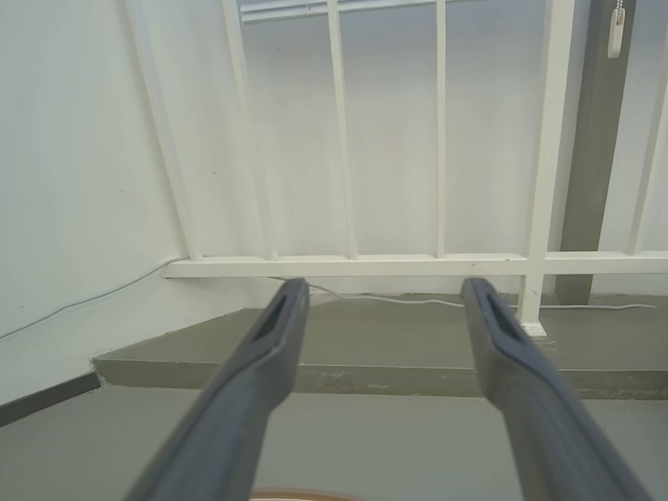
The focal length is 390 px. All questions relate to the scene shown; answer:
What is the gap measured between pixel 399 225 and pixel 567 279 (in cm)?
48.8

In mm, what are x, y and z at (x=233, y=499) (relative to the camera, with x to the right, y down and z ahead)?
(-17, 42, 66)

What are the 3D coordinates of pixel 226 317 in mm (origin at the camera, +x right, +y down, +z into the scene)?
(-299, 189, 1126)

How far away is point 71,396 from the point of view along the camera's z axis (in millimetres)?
976

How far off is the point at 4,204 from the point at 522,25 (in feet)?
3.868

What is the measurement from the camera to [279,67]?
1.033m

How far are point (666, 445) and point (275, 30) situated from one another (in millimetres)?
1229

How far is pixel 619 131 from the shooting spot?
87.6cm

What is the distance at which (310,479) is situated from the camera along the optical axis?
676mm

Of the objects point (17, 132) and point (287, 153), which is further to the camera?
point (287, 153)

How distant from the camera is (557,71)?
2.278 ft

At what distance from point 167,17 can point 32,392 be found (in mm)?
895

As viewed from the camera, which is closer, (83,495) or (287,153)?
(83,495)

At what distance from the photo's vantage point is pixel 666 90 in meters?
0.667

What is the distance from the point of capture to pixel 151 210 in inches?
37.80

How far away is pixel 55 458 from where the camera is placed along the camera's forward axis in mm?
802

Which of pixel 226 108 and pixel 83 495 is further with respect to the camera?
pixel 226 108

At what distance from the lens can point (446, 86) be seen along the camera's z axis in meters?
0.968

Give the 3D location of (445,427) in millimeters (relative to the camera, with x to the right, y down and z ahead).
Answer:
(220, 348, 741)

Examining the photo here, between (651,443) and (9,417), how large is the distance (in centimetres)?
133.5

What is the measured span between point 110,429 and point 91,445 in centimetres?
4.5
